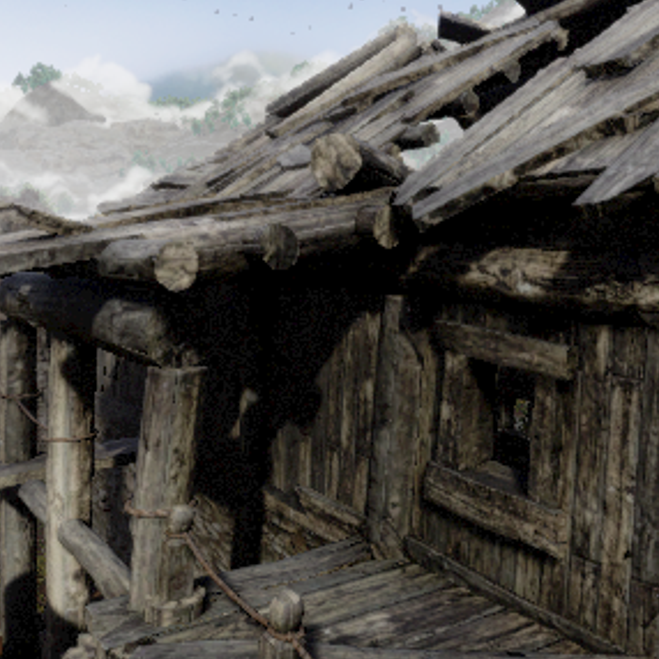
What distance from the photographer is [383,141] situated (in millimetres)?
7656

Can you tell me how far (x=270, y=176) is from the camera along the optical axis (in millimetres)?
8766

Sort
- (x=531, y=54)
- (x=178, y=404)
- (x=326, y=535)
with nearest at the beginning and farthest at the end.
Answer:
(x=178, y=404) → (x=326, y=535) → (x=531, y=54)

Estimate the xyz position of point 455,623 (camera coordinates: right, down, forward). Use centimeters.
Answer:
(90, 211, 507)

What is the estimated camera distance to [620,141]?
4641 mm

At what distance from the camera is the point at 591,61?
21.1ft

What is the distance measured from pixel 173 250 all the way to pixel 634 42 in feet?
13.0

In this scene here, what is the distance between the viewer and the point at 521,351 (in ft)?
17.2

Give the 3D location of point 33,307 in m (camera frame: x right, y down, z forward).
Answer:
(-2.92, -0.18, 7.32)

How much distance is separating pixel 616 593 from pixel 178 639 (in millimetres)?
2919

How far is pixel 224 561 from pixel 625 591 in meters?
5.63

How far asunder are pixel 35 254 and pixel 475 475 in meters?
3.65

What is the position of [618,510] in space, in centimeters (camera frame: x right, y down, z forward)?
(186, 118, 465)

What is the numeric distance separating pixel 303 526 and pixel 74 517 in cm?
227

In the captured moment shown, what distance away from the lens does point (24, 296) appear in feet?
25.7

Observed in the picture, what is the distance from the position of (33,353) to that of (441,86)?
5759 millimetres

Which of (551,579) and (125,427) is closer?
(551,579)

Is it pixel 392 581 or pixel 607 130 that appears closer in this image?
pixel 607 130

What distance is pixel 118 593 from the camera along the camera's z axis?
5.63 m

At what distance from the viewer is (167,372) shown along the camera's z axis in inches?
203

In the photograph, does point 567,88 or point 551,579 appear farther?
point 567,88

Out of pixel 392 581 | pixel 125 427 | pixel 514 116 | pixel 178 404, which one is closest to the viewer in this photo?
pixel 178 404

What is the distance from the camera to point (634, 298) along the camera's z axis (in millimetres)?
4477
